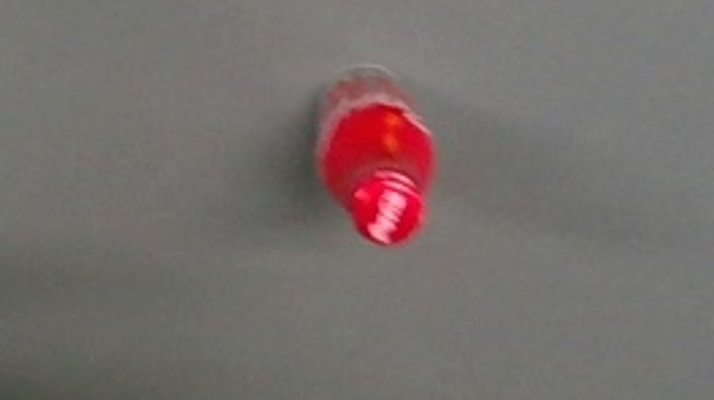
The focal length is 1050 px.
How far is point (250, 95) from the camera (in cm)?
56.5
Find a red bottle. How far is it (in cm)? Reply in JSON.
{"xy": [374, 141], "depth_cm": 42.9}
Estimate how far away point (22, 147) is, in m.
0.58
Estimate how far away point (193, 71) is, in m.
0.56
